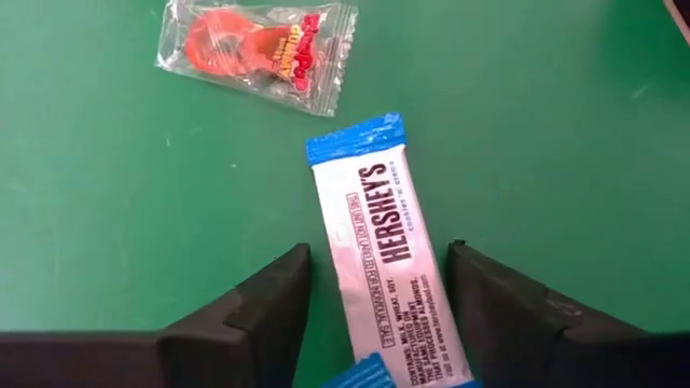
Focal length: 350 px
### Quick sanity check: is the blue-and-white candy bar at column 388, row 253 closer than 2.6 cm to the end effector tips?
Yes

